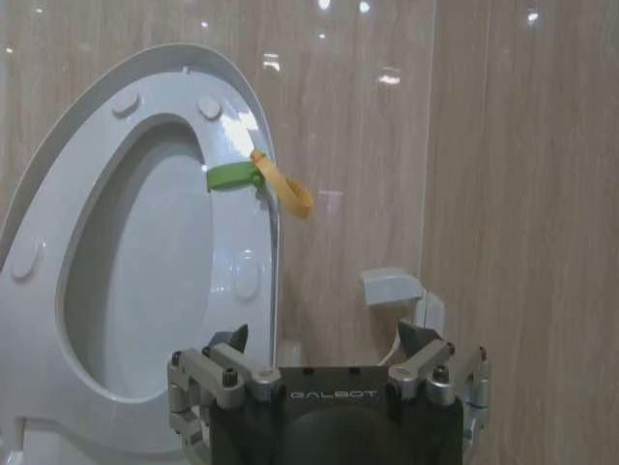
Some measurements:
<question>In this image, which is closer: the spot at (x=261, y=176) or the lid at (x=145, y=82)?</question>
<answer>The spot at (x=261, y=176)</answer>
<question>Which has the lower depth value, the spot at (x=541, y=392) or the spot at (x=170, y=264)?</question>
<answer>The spot at (x=541, y=392)</answer>
<question>Which one is more distant from the lens: the spot at (x=318, y=91) or the spot at (x=44, y=218)?</question>
<answer>The spot at (x=318, y=91)</answer>
<question>Tell me the distance from the camera to the spot at (x=471, y=21). [millimeters]</question>
<answer>Around 608 mm</answer>
<question>Camera distance of the spot at (x=104, y=184) (millimeters)?</question>
<answer>Around 454 mm</answer>
